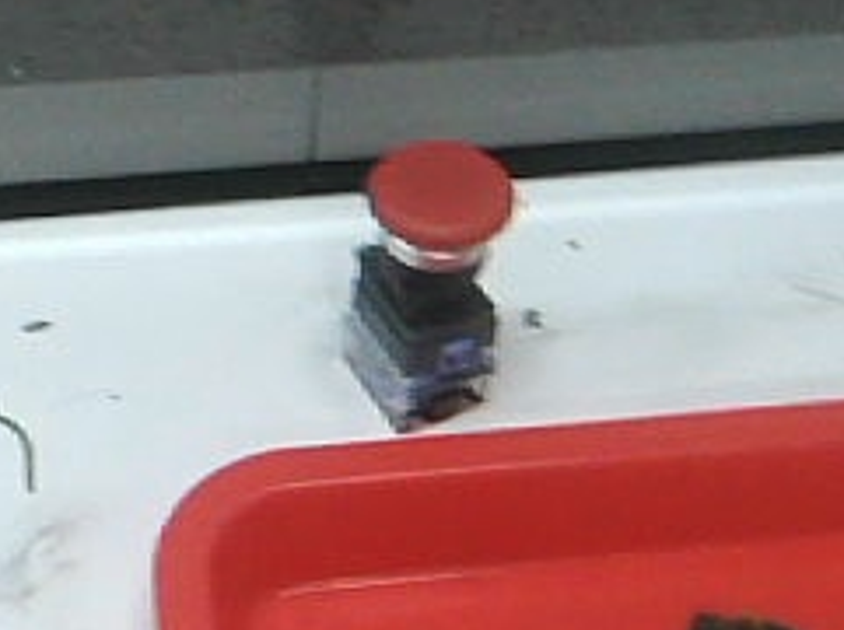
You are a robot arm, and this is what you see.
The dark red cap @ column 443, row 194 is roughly 0.04 meters across.
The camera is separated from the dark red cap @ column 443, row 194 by 0.44 meters.
